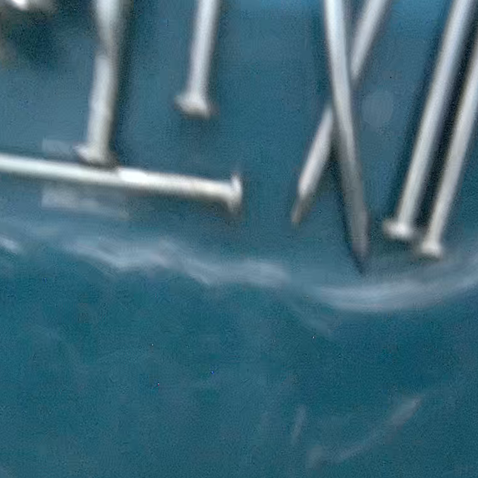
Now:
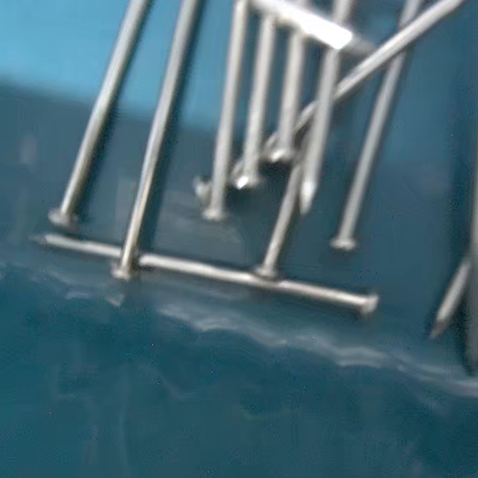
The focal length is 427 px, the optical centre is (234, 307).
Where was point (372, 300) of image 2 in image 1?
[239, 188]
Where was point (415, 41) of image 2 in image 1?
out of view
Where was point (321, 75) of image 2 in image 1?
out of view
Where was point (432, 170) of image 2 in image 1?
out of view
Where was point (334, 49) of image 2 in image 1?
out of view
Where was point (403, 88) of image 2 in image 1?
out of view
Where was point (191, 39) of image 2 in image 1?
out of view
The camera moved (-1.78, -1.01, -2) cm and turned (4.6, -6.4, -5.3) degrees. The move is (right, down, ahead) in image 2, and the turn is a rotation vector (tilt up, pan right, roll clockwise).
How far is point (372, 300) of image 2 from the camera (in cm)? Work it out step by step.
Same point in image 1: (239, 188)
Lens distortion: small, but non-square pixels can throw off triangulation
Depth ≈ 8.4 cm
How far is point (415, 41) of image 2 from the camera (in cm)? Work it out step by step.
Same point in image 1: out of view, so can't triangulate
Depth ≈ 7.2 cm
